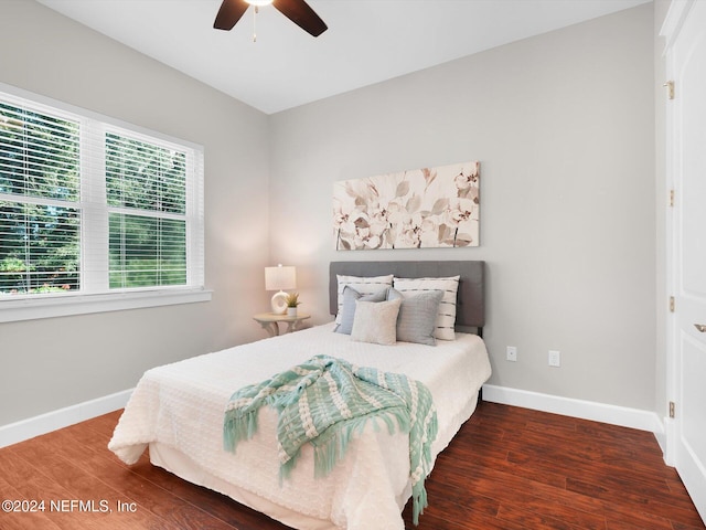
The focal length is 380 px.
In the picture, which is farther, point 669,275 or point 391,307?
point 391,307

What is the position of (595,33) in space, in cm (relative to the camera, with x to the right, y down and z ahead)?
(173, -165, 269)

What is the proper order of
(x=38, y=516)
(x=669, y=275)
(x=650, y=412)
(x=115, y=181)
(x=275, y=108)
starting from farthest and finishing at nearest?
(x=275, y=108) > (x=115, y=181) > (x=650, y=412) > (x=669, y=275) > (x=38, y=516)

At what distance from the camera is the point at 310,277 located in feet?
13.4

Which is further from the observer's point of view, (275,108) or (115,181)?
(275,108)

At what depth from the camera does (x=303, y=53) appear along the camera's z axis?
3135 millimetres

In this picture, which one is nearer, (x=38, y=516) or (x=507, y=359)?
(x=38, y=516)

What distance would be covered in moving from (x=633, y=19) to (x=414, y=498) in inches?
129

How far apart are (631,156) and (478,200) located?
104 centimetres

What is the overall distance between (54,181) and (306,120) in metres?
2.36

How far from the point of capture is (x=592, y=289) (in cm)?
271

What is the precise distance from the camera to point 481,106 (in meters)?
3.10

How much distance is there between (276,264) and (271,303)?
499mm

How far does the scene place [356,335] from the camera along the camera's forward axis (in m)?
2.79

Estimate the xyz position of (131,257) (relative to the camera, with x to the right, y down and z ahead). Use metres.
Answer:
(-1.84, -0.06, 3.13)

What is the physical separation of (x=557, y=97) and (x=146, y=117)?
3.28m

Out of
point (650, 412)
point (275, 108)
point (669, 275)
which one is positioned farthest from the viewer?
point (275, 108)

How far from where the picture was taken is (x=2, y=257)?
2.38m

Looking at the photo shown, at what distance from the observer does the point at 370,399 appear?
1.61m

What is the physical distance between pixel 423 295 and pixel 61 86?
297cm

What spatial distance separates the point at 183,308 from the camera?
3.47 meters

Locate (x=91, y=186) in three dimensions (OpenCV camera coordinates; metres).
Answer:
(-1.96, -0.59, 2.81)

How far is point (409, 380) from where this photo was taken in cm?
180
